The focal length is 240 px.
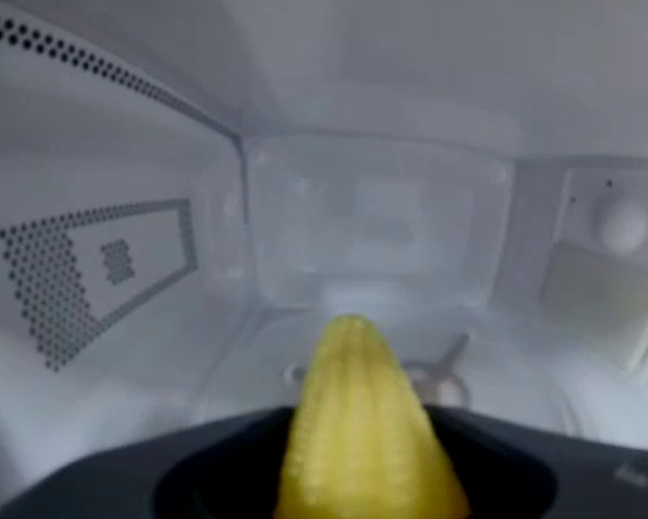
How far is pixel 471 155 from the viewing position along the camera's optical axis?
19.9 cm

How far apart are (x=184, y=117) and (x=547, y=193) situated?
0.951 ft

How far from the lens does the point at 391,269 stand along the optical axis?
0.791ft

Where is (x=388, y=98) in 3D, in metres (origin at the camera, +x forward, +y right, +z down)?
(0.142, 0.039, -0.108)

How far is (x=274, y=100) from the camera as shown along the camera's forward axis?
0.498ft

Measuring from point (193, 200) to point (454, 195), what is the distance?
227 millimetres

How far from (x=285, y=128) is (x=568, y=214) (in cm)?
24.9

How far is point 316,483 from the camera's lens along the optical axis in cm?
6.4

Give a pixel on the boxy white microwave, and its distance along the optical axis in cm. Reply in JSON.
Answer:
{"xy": [369, 124], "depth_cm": 17.9}

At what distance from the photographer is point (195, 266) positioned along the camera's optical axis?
0.173 metres

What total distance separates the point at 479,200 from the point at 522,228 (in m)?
0.052

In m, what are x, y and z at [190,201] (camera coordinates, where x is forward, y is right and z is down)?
(0.165, -0.096, -0.043)

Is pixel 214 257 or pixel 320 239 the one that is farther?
pixel 320 239

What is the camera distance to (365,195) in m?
0.220

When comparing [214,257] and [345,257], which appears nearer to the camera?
[214,257]

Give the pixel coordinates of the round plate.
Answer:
[244,359]

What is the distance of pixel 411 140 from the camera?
0.638 ft

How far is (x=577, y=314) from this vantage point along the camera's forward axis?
12.3cm
